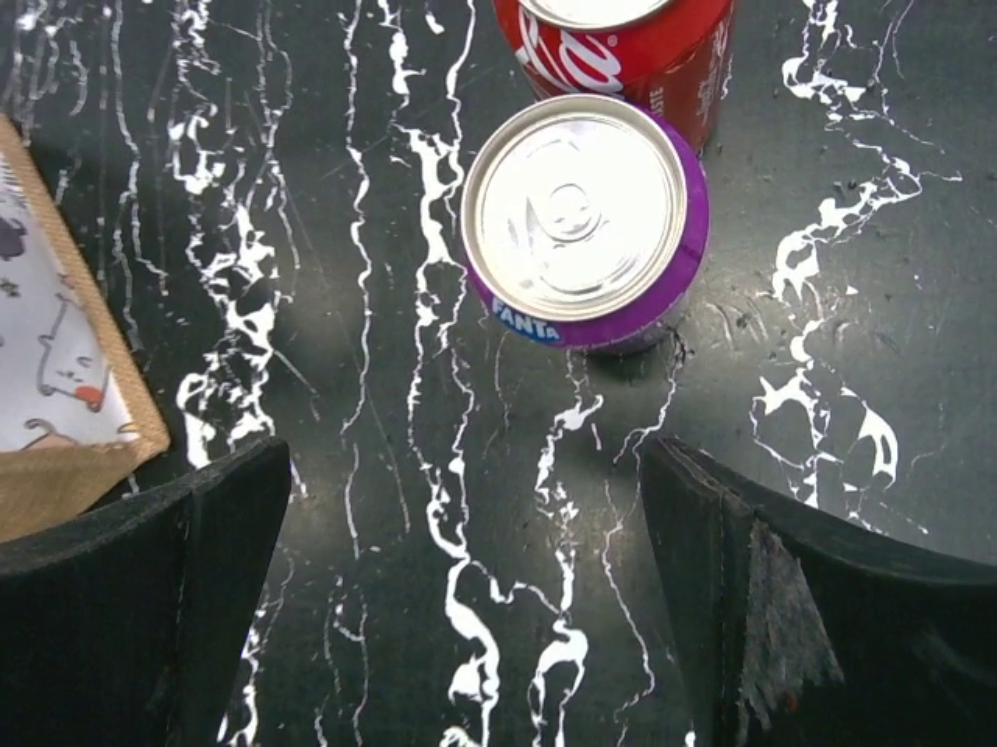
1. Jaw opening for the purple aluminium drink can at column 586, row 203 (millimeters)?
A gripper closing on the purple aluminium drink can at column 586, row 203 needs an opening of about 60 mm.
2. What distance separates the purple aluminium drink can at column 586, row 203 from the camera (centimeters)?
The camera is separated from the purple aluminium drink can at column 586, row 203 by 14.4 cm.
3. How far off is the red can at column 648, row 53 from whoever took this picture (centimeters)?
The estimated depth of the red can at column 648, row 53 from the camera is 14.5 cm.
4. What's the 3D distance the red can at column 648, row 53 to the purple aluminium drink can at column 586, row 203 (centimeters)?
The red can at column 648, row 53 and the purple aluminium drink can at column 586, row 203 sit about 3.9 cm from each other.
